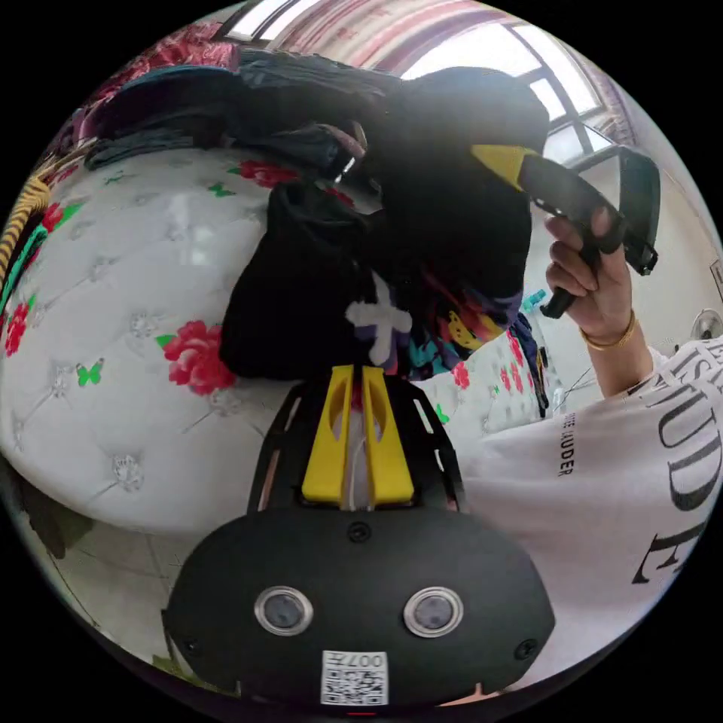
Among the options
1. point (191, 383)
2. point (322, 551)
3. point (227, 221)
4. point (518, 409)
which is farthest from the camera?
point (518, 409)

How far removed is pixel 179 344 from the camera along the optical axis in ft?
0.597

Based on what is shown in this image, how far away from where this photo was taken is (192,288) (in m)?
0.205

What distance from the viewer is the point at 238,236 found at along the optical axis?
0.858ft

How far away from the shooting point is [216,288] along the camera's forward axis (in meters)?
0.225

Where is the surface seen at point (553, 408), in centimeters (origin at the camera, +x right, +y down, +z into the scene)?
(164.8, 35.7, 138.5)

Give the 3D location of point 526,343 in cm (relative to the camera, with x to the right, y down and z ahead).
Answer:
(98.4, -14.6, 106.3)

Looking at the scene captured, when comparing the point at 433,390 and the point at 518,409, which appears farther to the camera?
the point at 518,409

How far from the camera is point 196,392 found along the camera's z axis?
0.588ft

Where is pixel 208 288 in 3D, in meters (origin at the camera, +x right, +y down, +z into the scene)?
(-0.202, -0.103, 0.219)

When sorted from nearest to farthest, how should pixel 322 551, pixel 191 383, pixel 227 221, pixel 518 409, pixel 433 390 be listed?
pixel 322 551
pixel 191 383
pixel 227 221
pixel 433 390
pixel 518 409

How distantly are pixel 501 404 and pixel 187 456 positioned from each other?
30.59 inches

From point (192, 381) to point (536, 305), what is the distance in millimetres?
2535

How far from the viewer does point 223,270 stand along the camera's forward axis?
236 millimetres

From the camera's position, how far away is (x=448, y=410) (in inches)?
16.38

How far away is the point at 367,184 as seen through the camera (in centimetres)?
52.0

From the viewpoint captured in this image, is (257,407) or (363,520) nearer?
(363,520)

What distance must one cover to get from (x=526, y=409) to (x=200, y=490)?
1.134m

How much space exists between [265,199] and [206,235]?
16.4 centimetres

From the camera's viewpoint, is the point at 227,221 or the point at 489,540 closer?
the point at 489,540

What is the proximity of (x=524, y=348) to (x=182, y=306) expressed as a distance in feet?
4.835

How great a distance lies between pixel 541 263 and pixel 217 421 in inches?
105.56

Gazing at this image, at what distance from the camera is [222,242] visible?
0.799 feet
